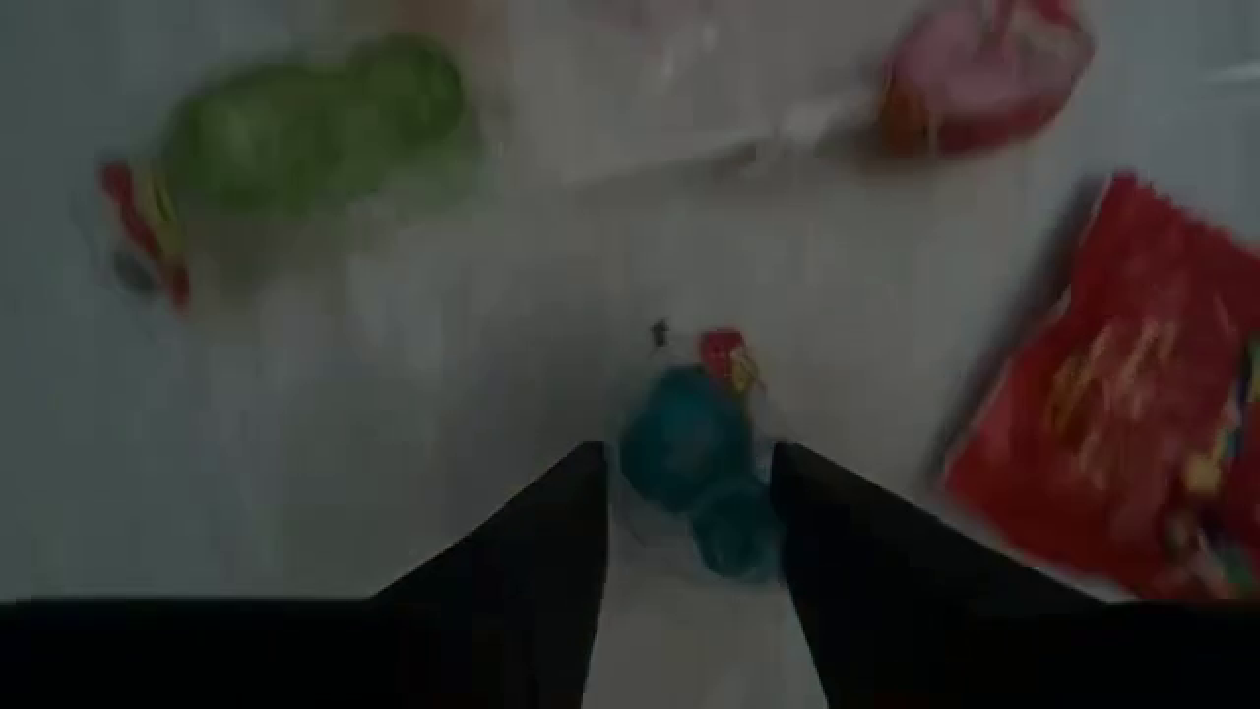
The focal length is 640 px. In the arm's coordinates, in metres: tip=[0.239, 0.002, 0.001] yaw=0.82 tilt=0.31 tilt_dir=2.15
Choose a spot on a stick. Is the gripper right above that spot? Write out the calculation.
Stick: pixel (985, 71)
Going straight down, the gripper lands at: (697, 466)
Gap right in the image ≈ 0.041 m
Gap up in the image ≈ 0.063 m
Image right, in the arm's axes = (cos(yaw), sin(yaw)) = (cos(0.82), sin(0.82)) = (0.682, 0.731)
Image up, in the arm's axes = (-sin(yaw), cos(yaw)) = (-0.731, 0.682)
Move = gap right * image right + gap up * image up = 0.041 * (0.682, 0.731) + 0.063 * (-0.731, 0.682) = (-0.018, 0.073) m
Target = tip + move = (0.239, 0.002) + (-0.018, 0.073) = (0.221, 0.075) m
Length of the move = sqrt((-0.018)^2 + 0.073^2) = 0.075 m
Lined up (within 0.02 m)? 0.075 >= 0.02, so no
